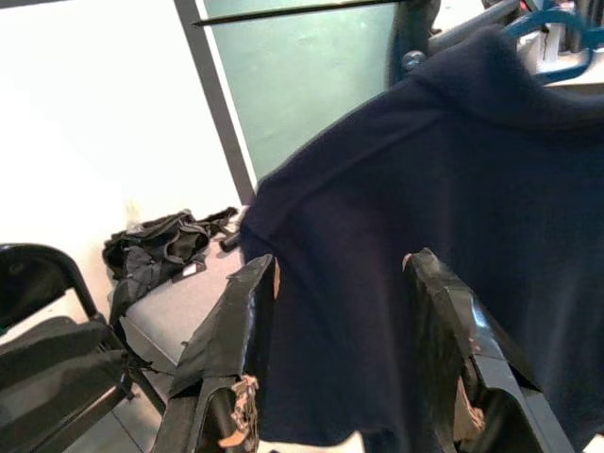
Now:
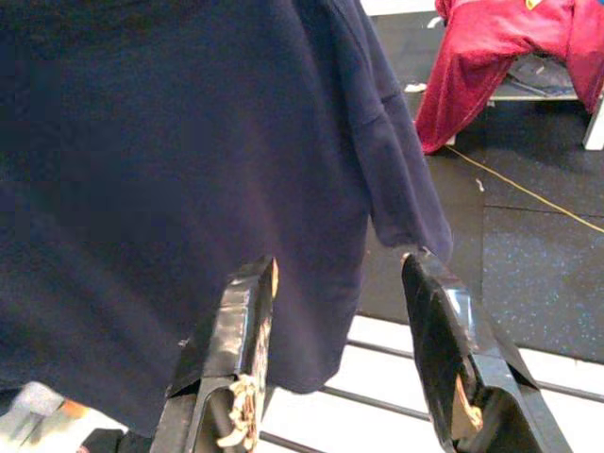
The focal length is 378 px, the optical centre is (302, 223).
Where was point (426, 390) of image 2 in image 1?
on the gripper
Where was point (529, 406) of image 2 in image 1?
on the gripper
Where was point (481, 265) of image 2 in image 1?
out of view
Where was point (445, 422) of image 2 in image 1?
on the gripper
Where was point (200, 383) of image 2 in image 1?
on the gripper
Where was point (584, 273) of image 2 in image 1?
out of view
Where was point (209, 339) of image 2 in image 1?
on the gripper
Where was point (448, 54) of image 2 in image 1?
out of view
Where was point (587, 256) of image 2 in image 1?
out of view
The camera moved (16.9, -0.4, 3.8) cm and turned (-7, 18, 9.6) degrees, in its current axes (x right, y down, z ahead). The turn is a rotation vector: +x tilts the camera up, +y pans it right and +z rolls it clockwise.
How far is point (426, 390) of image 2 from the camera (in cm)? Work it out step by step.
Match in image 1: it moves with the camera, so can't triangulate
Estimated depth ≈ 8.5 cm
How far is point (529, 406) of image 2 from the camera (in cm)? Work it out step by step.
Match in image 1: it moves with the camera, so can't triangulate
Estimated depth ≈ 6.0 cm
